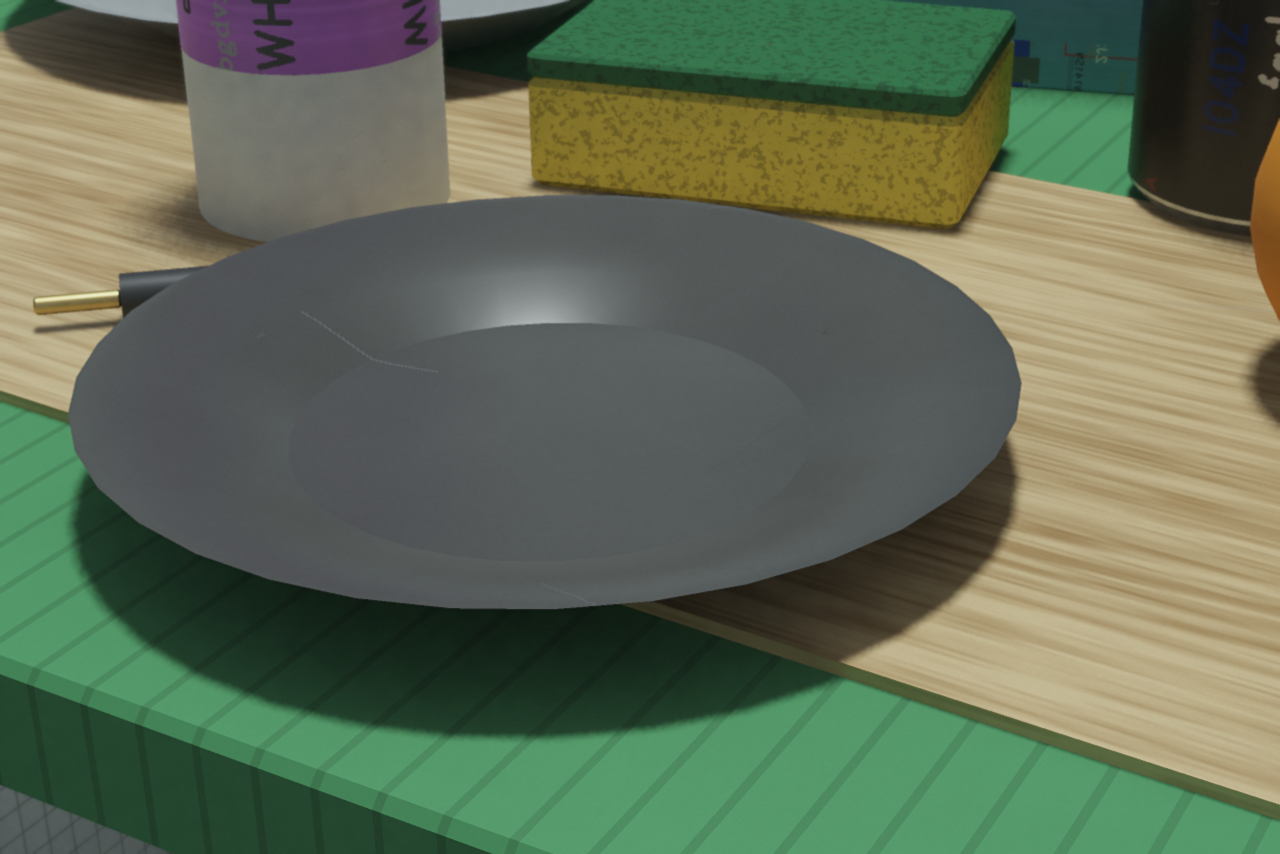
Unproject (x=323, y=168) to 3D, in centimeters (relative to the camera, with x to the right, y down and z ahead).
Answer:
(-7.1, -5.8, 48.8)

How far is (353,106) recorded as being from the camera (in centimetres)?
48.3

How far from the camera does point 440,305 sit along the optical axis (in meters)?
0.445

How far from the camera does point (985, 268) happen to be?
0.477 m

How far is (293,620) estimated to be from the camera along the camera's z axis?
0.356m

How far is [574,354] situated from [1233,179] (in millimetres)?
160

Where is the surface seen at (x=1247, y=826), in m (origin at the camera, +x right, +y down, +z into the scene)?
(0.085, 0.056, 0.304)

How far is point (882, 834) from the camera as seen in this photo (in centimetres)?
30.4

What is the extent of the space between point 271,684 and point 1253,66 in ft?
0.856

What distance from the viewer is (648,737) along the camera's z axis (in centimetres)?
32.5

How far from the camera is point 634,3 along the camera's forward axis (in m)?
0.548

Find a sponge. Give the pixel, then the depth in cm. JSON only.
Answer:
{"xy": [776, 104], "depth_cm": 49.7}

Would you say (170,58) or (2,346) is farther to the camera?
(170,58)

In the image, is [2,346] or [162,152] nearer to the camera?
[2,346]

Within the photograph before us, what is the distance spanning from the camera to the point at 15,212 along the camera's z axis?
516 mm

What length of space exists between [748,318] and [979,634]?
11.1 centimetres

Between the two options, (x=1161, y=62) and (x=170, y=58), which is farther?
(x=170, y=58)

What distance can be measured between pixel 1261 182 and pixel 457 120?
23.6cm
